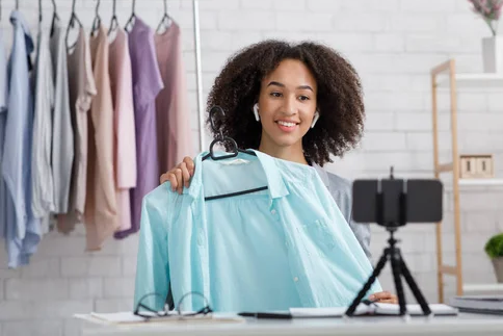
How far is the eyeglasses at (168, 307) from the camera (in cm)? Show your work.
Edges: (133, 313), (212, 308)
Actual span across the view ≈ 13.7 cm
Apparent span = sqrt((212 - 133)^2 + (313 - 308)^2) = 79 px
Focal length ≈ 1010 px
Depth = focal length * actual span / apparent span = 1010 * 13.7 / 79 = 175.2 cm
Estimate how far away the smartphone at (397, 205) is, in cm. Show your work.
Edges: (352, 203), (442, 203)
Actual span across the view ≈ 15.6 cm
Apparent span = 442 - 352 = 90 px
Depth = focal length * actual span / apparent span = 1010 * 15.6 / 90 = 175.1 cm
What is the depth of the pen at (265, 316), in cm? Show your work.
Edges: (238, 315), (292, 316)
Actual span across the view ≈ 9.4 cm
Apparent span = sqrt((292 - 238)^2 + (316 - 315)^2) = 54 px
Depth = focal length * actual span / apparent span = 1010 * 9.4 / 54 = 175.8 cm
